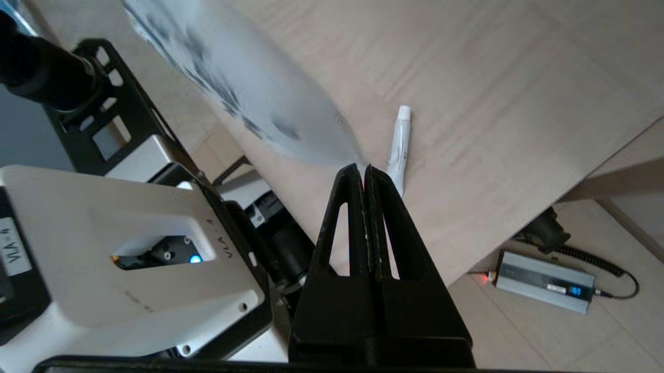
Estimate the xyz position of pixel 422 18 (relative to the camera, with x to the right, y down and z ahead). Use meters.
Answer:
(0.077, -0.145, 0.286)

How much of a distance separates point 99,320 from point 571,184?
34.3cm

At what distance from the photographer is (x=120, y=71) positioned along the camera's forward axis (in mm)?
531

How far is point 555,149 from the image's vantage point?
0.24 meters

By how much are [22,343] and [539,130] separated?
378 millimetres

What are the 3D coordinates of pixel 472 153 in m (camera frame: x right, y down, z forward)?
(0.110, -0.026, 0.261)

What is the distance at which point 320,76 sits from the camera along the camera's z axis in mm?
305

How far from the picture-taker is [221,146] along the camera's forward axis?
125.2 cm

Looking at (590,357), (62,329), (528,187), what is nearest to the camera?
(62,329)

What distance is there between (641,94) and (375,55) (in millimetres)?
197

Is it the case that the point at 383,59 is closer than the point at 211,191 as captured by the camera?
Yes

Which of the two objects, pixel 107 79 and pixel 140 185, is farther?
pixel 107 79

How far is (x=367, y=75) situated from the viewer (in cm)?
29.3

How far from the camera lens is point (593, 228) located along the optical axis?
875 millimetres

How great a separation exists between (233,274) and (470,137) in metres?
0.31

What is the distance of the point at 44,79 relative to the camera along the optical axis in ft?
1.47

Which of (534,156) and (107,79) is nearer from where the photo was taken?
(534,156)

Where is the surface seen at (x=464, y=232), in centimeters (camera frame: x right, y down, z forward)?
(10.1, 3.5, 25.5)

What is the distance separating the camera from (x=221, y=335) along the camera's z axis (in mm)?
426

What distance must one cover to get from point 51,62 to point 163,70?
104.3cm

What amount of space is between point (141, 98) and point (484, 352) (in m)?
1.03

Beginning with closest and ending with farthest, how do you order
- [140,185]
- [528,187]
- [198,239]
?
[528,187] → [140,185] → [198,239]

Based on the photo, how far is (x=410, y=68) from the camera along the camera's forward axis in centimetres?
28.3
